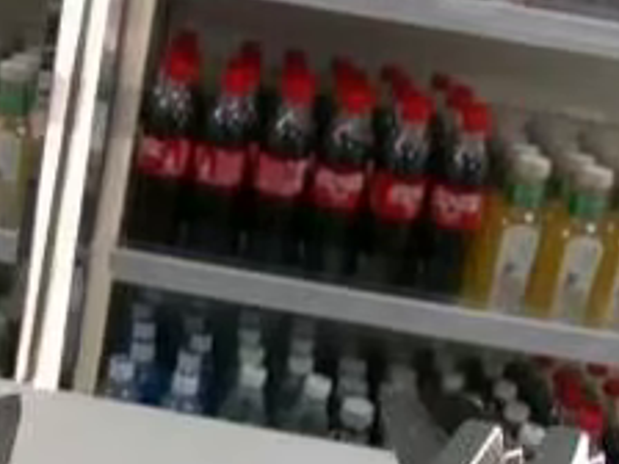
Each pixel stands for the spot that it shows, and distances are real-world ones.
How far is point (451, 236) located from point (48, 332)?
Best guess: 48.9 centimeters.
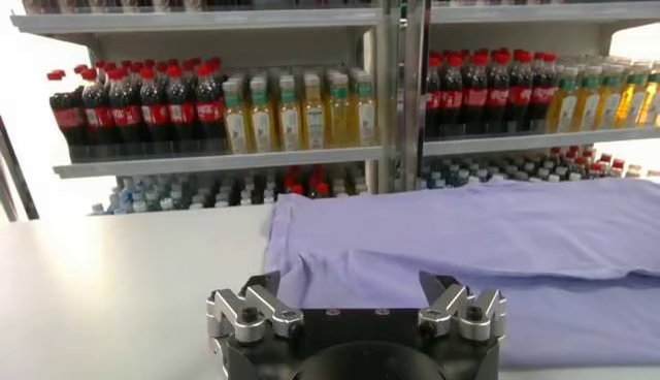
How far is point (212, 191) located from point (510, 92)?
Best guess: 97.9 centimeters.
